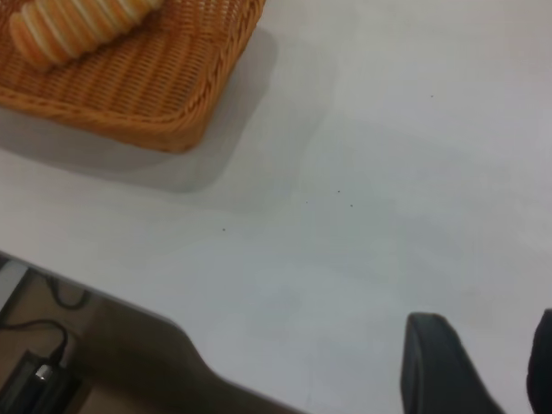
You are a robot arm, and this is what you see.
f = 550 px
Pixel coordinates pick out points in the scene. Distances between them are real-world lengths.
Q: Next, the distance between the point at 206,212 and the point at 197,157.
A: ~5.4 cm.
Q: Depth-wise, which is further back, the point at 205,186 or the point at 10,291?
A: The point at 10,291.
Q: 36 cm: is the point at 266,179 farther than that from the camera? True or false?
A: True.
Q: Depth reading at the point at 153,269?
A: ~43.5 cm.
Q: Taking 31 cm as the threshold, is the point at 197,157 beyond it from the camera? True or false?
A: True.
Q: Is the camera more than 20 cm away from the point at 206,212? True or false?
A: True.
Q: Say the depth of the point at 293,331.
A: ~41.3 cm.
